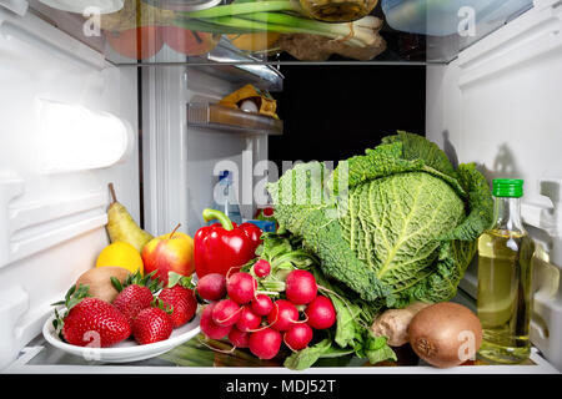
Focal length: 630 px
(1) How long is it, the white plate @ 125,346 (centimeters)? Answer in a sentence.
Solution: The span of the white plate @ 125,346 along its longest direction is 13.2 centimeters.
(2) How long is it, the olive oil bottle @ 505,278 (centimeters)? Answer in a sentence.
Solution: The span of the olive oil bottle @ 505,278 along its longest direction is 17.2 centimeters.
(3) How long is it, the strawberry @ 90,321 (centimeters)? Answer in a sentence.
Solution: The span of the strawberry @ 90,321 along its longest direction is 7.1 centimeters.
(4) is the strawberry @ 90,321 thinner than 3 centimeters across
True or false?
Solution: false
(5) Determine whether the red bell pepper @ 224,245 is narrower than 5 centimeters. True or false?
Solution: false
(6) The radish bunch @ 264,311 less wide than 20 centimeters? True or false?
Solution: true
